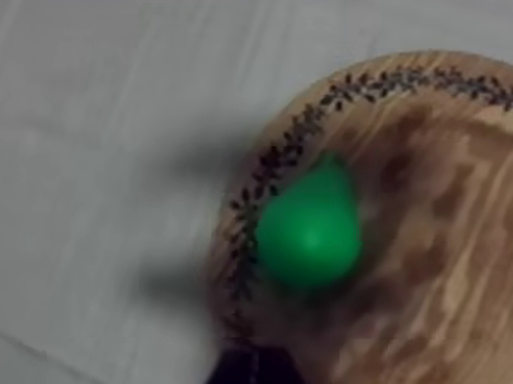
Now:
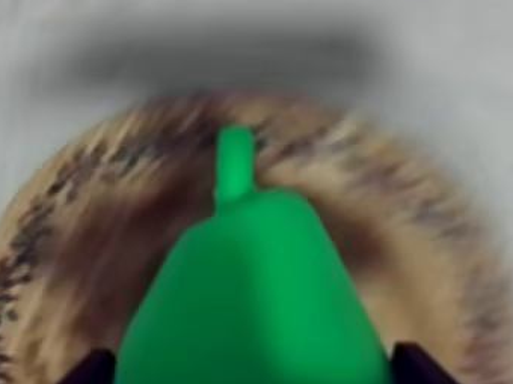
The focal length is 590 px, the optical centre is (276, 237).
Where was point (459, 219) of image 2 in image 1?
out of view
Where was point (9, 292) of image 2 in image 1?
[271, 173]
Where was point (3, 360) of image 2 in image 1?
[253, 227]
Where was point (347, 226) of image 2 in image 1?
out of view
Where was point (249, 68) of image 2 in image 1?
[471, 41]
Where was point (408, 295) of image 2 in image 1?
out of view
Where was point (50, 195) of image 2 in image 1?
[320, 104]
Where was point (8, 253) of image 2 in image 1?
[277, 142]
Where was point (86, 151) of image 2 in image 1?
[353, 77]
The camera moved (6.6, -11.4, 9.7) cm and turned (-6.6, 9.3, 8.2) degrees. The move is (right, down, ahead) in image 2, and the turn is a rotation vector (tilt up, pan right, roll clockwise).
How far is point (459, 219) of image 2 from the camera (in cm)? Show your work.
Same point in image 1: out of view, so can't triangulate
Depth ≈ 27.9 cm
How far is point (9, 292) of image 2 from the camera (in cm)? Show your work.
Same point in image 1: (271, 173)
Lens distortion: too large to triangulate
Depth ≈ 28.9 cm
